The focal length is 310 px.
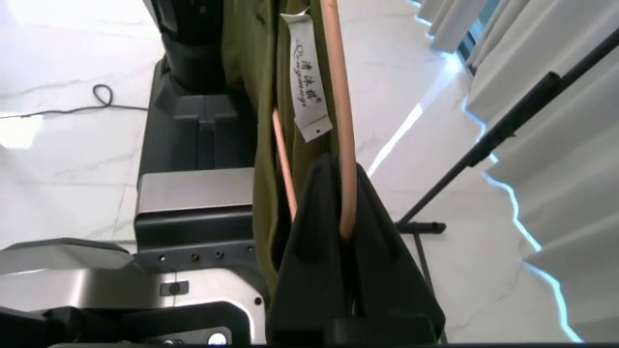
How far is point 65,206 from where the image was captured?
98.9 cm

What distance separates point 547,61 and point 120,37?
1.849 meters

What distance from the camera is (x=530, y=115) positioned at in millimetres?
661

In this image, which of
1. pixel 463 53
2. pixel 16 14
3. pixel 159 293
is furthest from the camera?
pixel 463 53

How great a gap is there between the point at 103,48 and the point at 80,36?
0.135 meters

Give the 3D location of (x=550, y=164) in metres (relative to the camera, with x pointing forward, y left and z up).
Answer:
(1.213, -0.968, 0.033)

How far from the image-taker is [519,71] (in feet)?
4.439

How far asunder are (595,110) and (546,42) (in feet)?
1.198

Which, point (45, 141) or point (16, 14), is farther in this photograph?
point (16, 14)

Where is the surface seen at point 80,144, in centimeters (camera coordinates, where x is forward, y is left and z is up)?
(111.1, 80.8, 10.3)

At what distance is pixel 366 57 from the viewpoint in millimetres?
1722

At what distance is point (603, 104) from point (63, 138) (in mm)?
1872

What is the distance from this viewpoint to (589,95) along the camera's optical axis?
1.048m

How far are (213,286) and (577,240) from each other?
1.265 m

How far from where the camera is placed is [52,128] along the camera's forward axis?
1.129 metres

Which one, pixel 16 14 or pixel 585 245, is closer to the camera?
pixel 585 245

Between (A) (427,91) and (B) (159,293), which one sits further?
(A) (427,91)

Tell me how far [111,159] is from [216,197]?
0.957 meters

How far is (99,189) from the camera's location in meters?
1.035

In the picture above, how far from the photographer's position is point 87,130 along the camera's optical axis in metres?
1.144

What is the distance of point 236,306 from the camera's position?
1.007 ft

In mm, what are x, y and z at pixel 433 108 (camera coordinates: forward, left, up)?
(1594, -656, 331)

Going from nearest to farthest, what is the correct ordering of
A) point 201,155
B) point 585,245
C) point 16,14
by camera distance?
point 201,155 → point 585,245 → point 16,14
